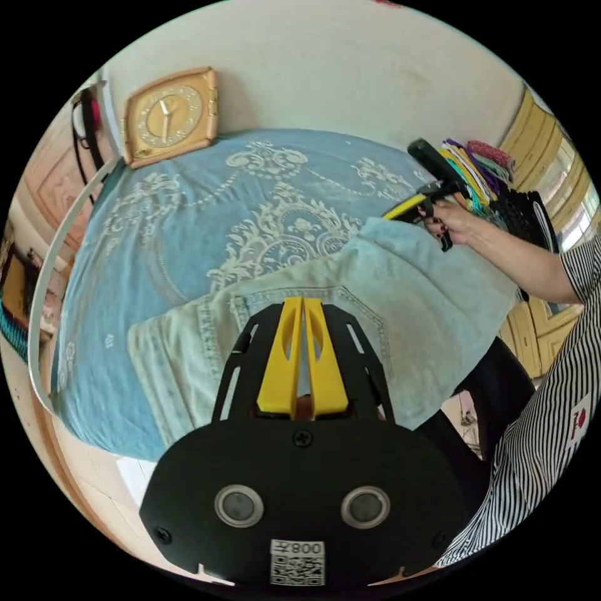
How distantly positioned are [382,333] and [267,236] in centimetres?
24.4

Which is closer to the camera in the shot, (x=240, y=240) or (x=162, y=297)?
(x=162, y=297)

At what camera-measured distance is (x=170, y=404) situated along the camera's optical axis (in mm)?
160

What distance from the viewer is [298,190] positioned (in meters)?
0.357

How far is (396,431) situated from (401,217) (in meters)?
0.337

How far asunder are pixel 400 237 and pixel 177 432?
1.485 ft

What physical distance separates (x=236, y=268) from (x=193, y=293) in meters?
0.078

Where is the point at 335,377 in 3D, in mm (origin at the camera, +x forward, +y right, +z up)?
(72, 14, -31)

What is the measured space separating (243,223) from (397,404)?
378mm

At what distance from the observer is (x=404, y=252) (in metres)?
0.277

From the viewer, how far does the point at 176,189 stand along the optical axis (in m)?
0.314

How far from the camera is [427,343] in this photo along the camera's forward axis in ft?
0.725

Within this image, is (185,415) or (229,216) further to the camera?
(229,216)

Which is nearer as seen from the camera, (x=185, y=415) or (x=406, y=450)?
(x=406, y=450)

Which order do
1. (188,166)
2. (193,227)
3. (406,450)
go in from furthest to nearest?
1. (188,166)
2. (193,227)
3. (406,450)

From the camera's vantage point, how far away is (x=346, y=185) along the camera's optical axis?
0.395m

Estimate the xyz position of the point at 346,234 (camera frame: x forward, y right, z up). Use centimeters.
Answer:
(32.4, 8.6, 14.1)

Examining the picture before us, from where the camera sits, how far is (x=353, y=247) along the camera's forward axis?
263 mm

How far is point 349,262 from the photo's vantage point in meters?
0.251

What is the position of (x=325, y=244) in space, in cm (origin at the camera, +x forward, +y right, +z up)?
(30.6, 4.2, 11.2)

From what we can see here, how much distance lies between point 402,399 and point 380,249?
223 mm

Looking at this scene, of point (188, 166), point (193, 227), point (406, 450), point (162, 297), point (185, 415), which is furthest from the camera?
point (188, 166)

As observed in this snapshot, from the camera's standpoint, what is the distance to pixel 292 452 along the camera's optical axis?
0.140ft
